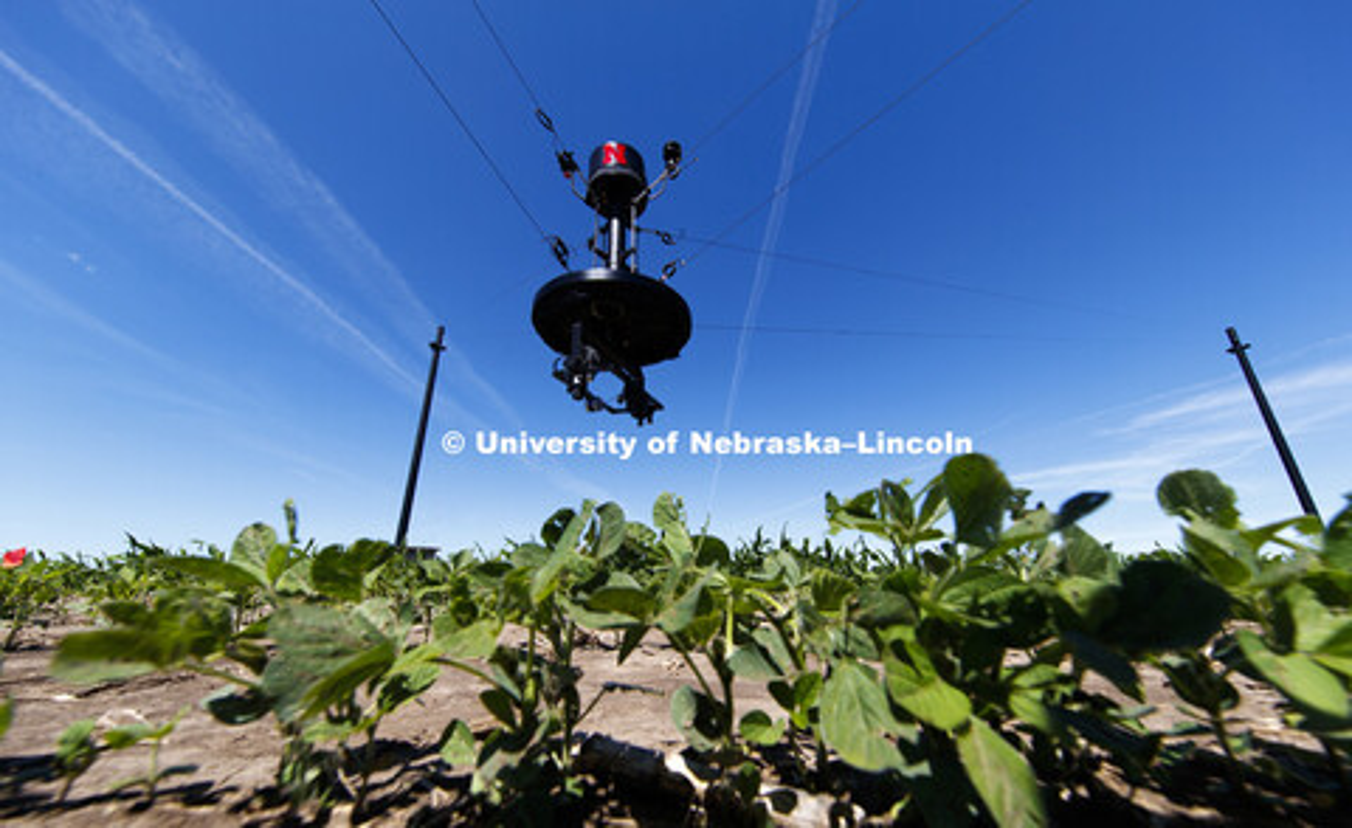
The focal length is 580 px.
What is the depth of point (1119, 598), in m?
0.590
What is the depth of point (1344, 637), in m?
0.588
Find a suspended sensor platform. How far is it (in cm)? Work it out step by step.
Position in the image: (612, 294)
Opposite edges: (606, 409), (621, 145)
Apparent size = sqrt((621 - 606)**2 + (409 - 145)**2) = 264 px
Physical size ~ 120.0 cm
Depth = focal length * physical size / apparent size = 580 * 120.0 / 264 = 263.6 cm
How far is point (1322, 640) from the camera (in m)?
0.592
